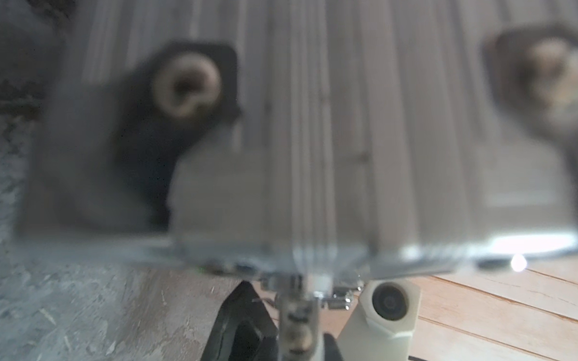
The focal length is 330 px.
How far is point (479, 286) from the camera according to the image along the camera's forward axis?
52.8 cm

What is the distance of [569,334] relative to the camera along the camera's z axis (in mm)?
512

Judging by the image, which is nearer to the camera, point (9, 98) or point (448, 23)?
point (448, 23)

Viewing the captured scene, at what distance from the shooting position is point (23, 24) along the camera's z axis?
0.08 metres

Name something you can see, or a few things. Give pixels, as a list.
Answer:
- silver case [345, 18]

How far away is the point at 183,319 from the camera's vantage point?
248mm

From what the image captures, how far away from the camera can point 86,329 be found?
0.14 m

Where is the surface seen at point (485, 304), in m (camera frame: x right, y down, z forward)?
(0.320, 0.187, 0.526)

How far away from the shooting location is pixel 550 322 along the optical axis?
515 millimetres

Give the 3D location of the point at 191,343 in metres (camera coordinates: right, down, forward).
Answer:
(-0.080, 0.127, 0.281)

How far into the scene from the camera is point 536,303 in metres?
0.52

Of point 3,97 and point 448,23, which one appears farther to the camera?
point 3,97

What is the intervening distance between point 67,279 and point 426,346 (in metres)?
0.56

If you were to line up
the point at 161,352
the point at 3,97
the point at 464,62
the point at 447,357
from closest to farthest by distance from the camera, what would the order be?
the point at 464,62
the point at 3,97
the point at 161,352
the point at 447,357

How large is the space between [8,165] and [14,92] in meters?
0.02

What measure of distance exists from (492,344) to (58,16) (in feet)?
2.13

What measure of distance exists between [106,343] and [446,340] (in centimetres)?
53.2

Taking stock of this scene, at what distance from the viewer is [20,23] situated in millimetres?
83
